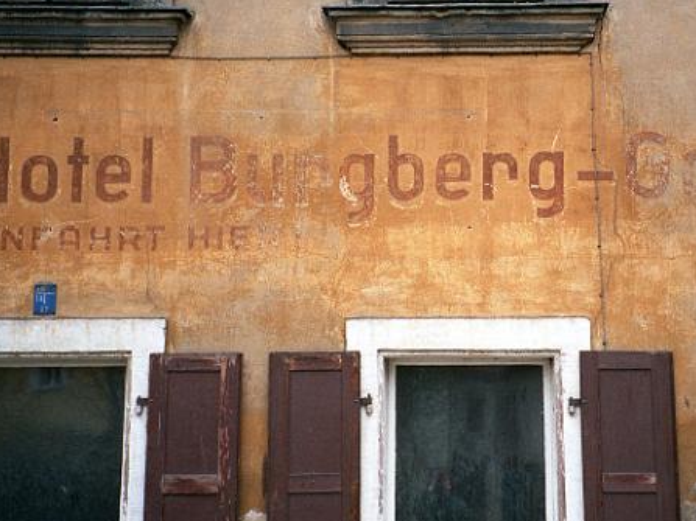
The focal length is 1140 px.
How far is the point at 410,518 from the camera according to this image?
20.2ft

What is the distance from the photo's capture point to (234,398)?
601cm

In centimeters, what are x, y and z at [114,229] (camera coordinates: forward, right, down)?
(624, -126, -17)

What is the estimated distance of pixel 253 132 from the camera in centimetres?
627

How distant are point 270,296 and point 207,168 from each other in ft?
2.58

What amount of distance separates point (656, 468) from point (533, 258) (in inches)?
49.9

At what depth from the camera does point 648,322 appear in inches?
236

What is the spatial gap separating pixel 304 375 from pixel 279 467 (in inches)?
19.3

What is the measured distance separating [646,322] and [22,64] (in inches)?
146

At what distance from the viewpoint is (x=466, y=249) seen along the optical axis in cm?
610

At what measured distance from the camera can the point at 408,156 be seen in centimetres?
618

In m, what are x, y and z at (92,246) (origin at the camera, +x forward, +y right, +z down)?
(6.23, -1.38, -0.08)

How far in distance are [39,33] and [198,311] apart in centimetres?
177

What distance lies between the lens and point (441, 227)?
613 cm

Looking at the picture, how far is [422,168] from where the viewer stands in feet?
20.3

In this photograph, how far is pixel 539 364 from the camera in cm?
618

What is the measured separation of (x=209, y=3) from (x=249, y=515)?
2.80m

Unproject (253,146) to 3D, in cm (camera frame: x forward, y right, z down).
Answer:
(625, -52, -62)
